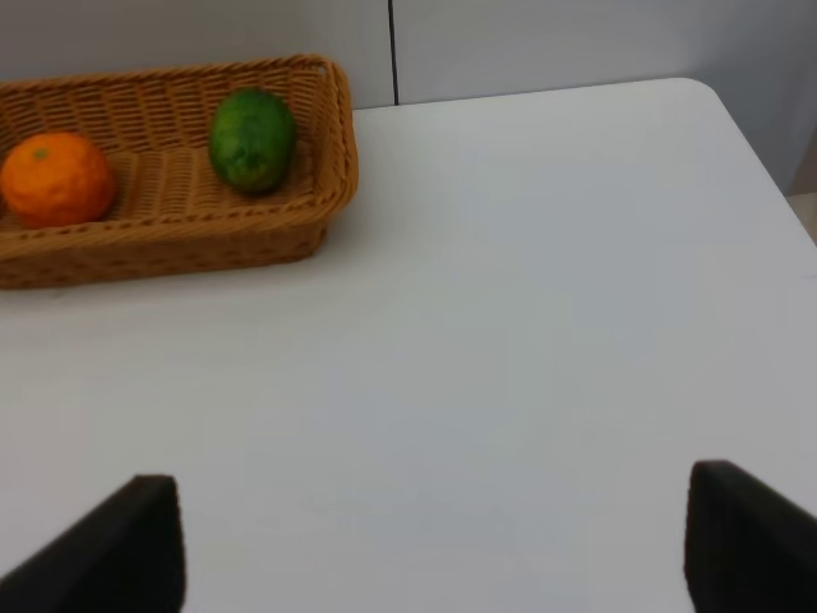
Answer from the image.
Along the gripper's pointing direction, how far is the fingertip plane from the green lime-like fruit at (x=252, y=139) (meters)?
0.395 meters more.
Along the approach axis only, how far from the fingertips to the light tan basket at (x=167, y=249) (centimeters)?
Close to 35.3 centimeters.
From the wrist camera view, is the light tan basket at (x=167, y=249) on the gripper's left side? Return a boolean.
true
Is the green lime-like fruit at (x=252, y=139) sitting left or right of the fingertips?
I'd say left.
